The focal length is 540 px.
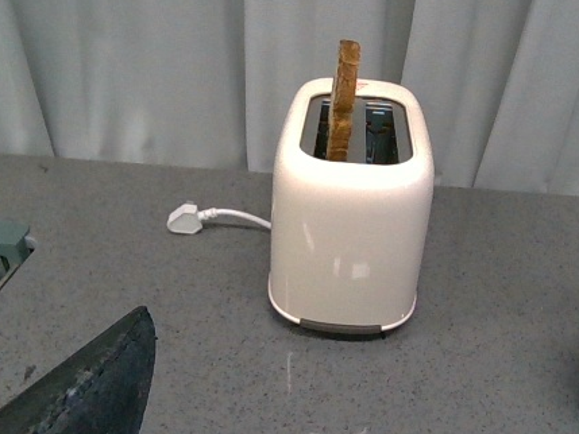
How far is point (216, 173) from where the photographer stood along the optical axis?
73.8 centimetres

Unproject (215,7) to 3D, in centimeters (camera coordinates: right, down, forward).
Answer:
(-8.5, -24.4, 63.7)

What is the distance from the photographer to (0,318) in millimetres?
500

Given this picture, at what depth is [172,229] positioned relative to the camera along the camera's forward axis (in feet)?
2.005

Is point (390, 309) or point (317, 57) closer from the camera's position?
point (390, 309)

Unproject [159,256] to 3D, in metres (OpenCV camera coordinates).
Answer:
(-0.136, 0.042, 0.580)

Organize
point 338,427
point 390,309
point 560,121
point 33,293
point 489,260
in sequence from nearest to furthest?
point 338,427, point 390,309, point 33,293, point 489,260, point 560,121

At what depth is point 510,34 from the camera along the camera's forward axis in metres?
0.599

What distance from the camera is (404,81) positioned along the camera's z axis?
25.01 inches

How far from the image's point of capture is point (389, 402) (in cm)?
41.9

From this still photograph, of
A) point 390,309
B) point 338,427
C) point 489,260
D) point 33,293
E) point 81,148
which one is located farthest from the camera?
point 81,148

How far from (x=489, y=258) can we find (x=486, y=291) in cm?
6.3

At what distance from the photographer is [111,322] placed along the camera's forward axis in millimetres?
494

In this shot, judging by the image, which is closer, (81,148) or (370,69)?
(370,69)

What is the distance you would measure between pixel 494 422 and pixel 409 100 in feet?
0.972

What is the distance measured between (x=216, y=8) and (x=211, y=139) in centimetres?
17.0

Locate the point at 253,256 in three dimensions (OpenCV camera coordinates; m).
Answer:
(-0.038, 0.043, 0.578)

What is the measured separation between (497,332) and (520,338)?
0.069ft

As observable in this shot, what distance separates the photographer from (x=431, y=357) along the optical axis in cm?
45.9

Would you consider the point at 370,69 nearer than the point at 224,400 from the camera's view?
No

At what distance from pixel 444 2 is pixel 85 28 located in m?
0.429

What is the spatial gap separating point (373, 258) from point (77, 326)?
0.891 feet

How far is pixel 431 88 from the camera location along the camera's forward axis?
25.20 inches
